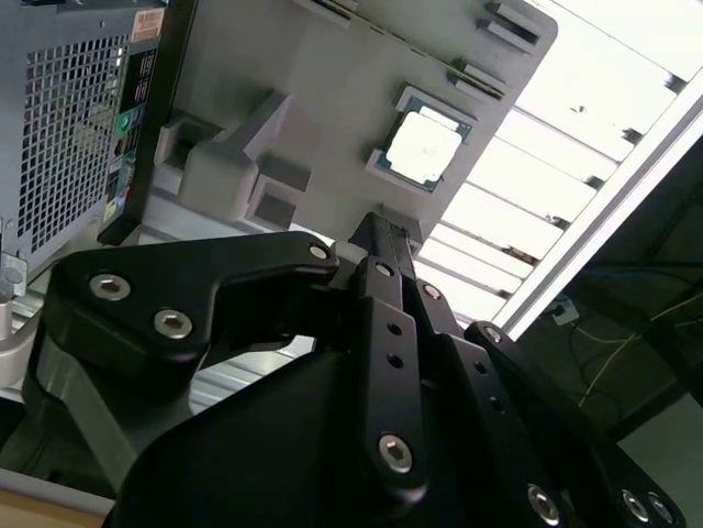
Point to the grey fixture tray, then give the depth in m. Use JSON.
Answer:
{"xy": [331, 99], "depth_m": 0.303}

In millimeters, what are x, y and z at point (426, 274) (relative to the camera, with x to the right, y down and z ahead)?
(68, 11, 384)

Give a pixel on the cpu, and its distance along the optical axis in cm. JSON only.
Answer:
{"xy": [424, 149], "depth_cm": 30.4}

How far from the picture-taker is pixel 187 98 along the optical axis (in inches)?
12.01

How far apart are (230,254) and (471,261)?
0.31m

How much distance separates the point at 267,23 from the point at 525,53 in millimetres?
169

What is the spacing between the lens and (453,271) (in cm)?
38.2

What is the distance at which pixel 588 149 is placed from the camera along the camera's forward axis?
0.32 m

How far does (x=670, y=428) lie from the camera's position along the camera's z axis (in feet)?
5.18

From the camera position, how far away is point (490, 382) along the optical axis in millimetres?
90

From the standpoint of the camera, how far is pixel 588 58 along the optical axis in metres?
0.29

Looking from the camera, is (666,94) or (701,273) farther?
(701,273)

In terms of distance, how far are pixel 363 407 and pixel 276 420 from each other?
1.4 centimetres

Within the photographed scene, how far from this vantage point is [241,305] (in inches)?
3.97

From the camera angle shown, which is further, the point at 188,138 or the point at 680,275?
the point at 680,275

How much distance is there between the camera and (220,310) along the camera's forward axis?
0.09 m

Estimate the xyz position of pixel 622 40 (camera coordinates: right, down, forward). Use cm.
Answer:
(18.0, -14.6, 28.3)

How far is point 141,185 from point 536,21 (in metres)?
0.29

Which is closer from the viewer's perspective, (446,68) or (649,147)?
(446,68)
